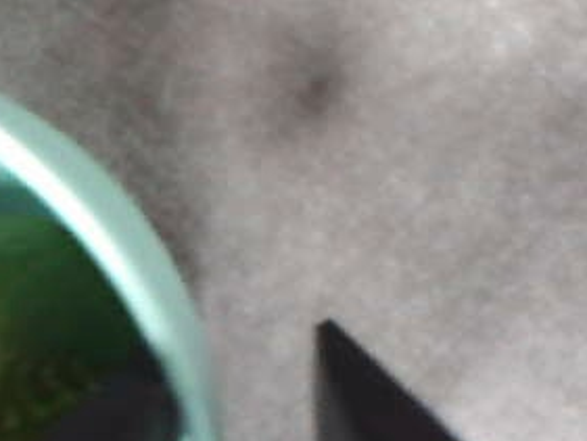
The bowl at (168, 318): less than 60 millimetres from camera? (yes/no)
no
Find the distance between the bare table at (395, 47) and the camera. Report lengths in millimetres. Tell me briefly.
I'd estimate 147 millimetres.
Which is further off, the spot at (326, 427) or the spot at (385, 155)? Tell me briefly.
The spot at (385, 155) is the farther one.
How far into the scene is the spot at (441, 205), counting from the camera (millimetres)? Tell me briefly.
The depth is 152 millimetres.
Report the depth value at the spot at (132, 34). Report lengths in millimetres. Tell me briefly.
Maybe 152 millimetres.
